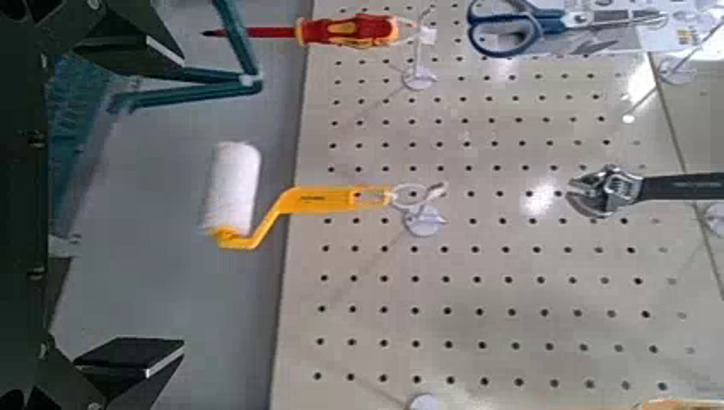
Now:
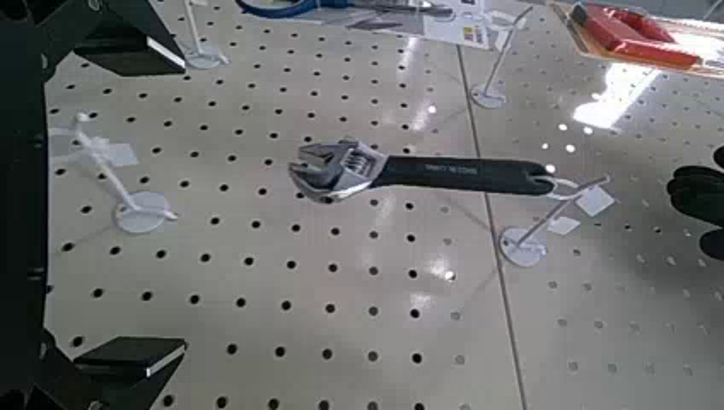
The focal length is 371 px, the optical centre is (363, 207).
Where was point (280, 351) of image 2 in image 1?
[545, 312]
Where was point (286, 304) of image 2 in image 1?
[540, 279]
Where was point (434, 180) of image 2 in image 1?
[684, 194]
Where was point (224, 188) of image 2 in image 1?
[471, 194]
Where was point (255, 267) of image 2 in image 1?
[511, 253]
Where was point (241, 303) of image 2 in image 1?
[509, 280]
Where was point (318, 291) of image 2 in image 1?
[561, 268]
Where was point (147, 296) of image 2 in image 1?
[446, 279]
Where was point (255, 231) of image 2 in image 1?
[503, 226]
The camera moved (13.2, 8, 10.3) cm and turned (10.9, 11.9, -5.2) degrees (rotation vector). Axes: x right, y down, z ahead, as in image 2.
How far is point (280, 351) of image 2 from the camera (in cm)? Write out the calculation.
Same point in image 1: (545, 312)
Lens distortion: small
Corrected for the turn = (545, 312) rotated by (-10.9, -11.9, 5.2) degrees = (454, 395)
Parallax in x = 454 - 280 = 174 px
Pixels from centre = 454 - 363 = 91 px
Depth = (focal length · move right - pixels from centre · move ahead) / parallax = (371 · 13.2 - 91 · 10.3) / 174 = (4897.2 - 937.3) / 174 = 3959.9 / 174 = 22.8 cm
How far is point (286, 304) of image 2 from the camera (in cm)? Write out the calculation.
Same point in image 1: (540, 279)
Lens distortion: small
Corrected for the turn = (540, 279) rotated by (-10.9, -11.9, 5.2) degrees = (450, 360)
Parallax in x = 450 - 286 = 164 px
Pixels from centre = 450 - 363 = 87 px
Depth = (focal length · move right - pixels from centre · move ahead) / parallax = (371 · 13.2 - 87 · 10.3) / 164 = (4897.2 - 896.1) / 164 = 4001.1 / 164 = 24.4 cm
